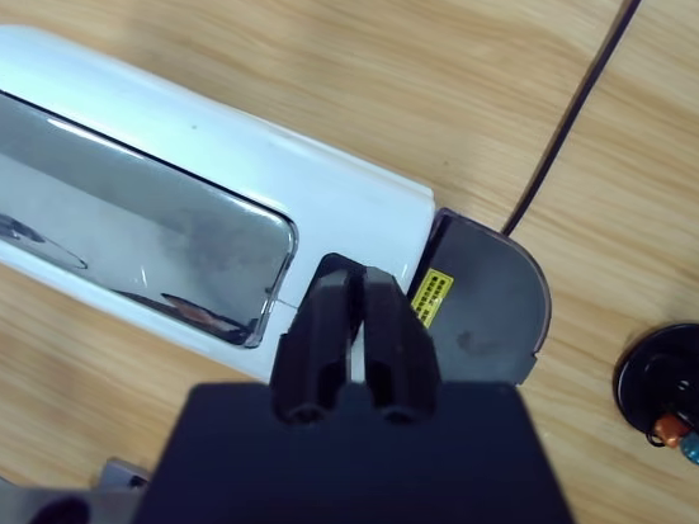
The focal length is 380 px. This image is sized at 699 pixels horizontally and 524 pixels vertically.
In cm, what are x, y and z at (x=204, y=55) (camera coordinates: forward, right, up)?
(33.7, -12.2, 17.4)

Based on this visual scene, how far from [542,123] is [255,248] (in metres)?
0.284

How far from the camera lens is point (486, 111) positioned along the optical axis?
315 millimetres

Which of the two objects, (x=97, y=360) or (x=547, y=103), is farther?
(x=97, y=360)

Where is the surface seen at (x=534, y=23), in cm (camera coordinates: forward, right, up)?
(30.2, 14.4, 18.4)

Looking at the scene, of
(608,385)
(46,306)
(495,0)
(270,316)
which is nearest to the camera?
(270,316)

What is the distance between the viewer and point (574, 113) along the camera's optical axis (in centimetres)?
30.5

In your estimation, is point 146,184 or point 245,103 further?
point 245,103

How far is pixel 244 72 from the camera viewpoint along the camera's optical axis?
335 mm

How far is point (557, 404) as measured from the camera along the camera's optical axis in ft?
1.114

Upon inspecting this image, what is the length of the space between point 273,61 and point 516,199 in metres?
0.235

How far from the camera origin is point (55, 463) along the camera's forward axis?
418 millimetres

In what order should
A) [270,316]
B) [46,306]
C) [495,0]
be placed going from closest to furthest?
[270,316]
[495,0]
[46,306]

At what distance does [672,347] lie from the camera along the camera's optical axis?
311mm

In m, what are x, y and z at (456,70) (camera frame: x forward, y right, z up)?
(0.314, 0.086, 0.153)

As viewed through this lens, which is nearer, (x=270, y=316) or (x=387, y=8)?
(x=270, y=316)

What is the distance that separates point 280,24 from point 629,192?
31.8 cm

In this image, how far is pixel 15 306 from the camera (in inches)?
15.53

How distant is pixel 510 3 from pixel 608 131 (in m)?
0.126

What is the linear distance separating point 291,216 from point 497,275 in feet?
0.319

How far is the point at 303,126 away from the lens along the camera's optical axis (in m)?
0.335

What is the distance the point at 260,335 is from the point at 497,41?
30.4cm

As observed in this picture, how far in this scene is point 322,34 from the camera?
32.3 centimetres
